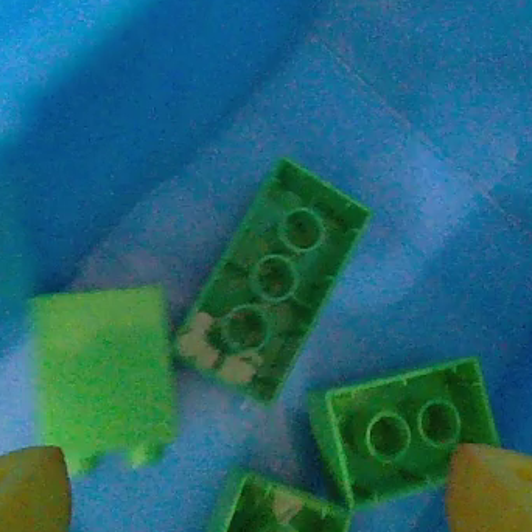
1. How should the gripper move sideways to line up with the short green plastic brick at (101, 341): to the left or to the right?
left
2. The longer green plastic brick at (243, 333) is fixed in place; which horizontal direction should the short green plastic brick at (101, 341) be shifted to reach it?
right
